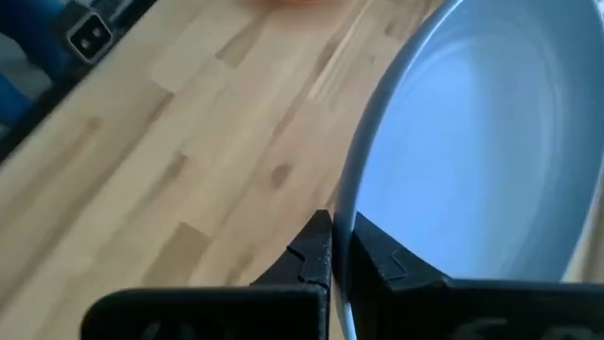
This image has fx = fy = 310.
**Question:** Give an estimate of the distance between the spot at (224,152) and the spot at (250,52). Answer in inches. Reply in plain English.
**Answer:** The distance is about 5.5 in.

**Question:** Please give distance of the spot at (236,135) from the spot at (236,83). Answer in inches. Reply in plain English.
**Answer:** Around 2.7 in.

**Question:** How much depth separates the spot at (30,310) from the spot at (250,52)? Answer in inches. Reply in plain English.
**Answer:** It's 4.1 in farther away.

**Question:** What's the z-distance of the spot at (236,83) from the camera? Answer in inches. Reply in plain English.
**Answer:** The spot at (236,83) sits about 15.2 in away.

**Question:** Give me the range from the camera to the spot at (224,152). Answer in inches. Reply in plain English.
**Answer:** Roughly 14.3 in from the viewpoint.

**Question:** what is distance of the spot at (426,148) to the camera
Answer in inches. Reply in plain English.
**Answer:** The camera is 5.1 in from the spot at (426,148).

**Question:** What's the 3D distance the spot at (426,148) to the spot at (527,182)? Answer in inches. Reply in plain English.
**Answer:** Straight line: 3.7 in.

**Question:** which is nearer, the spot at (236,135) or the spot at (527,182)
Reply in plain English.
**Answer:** The spot at (527,182) is closer.

